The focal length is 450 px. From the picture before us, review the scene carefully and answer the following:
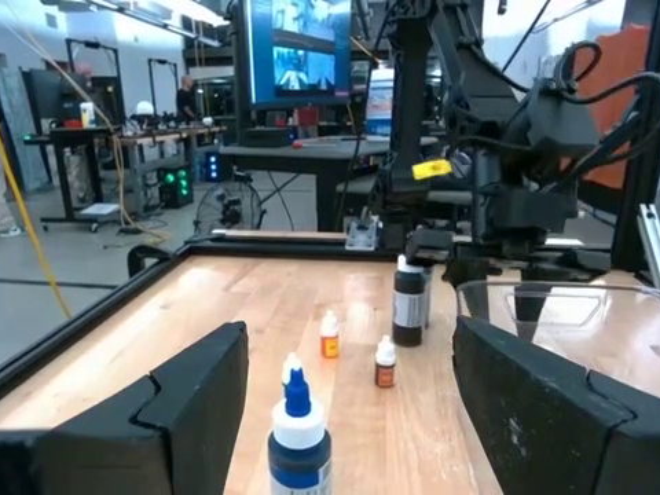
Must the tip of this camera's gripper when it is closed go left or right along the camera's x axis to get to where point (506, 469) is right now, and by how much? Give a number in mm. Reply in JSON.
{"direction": "right", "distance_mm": 29}

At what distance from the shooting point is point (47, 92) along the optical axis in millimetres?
3411

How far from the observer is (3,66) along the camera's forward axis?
4396 millimetres

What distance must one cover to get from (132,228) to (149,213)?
0.471 m

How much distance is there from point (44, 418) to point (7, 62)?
5.604 metres

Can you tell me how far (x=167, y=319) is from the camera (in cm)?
53.7

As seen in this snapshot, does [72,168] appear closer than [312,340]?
No

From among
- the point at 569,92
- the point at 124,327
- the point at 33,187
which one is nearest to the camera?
the point at 569,92

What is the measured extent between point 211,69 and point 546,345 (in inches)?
206.42

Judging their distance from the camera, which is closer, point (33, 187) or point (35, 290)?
point (35, 290)

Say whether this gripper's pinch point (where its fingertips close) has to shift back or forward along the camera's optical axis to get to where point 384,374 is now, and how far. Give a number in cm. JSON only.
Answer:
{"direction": "forward", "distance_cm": 30.0}

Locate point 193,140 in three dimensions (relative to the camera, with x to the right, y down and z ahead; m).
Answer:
(-1.530, -1.187, 4.893)

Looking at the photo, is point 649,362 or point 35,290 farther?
point 35,290

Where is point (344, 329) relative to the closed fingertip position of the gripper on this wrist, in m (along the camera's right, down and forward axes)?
(0.012, 0.075, 0.409)

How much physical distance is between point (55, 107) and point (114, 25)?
73.65 inches

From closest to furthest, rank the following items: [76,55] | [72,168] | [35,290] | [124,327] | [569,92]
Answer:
1. [569,92]
2. [124,327]
3. [35,290]
4. [72,168]
5. [76,55]

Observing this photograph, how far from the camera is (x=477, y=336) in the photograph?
3.70 inches

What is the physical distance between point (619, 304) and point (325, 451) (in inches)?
20.55

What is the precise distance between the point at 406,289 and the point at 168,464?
1.377 ft

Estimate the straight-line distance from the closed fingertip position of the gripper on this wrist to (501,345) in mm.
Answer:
36

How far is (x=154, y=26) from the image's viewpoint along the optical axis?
16.142 feet

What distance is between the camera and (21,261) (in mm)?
3083

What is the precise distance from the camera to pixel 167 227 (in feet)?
12.165

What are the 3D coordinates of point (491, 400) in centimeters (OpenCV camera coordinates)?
(3.2, 3.0, 8.8)

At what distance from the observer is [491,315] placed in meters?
0.416

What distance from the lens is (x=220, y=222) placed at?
329.3 cm

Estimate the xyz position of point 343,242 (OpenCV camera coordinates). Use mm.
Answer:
(22, -8, 803)
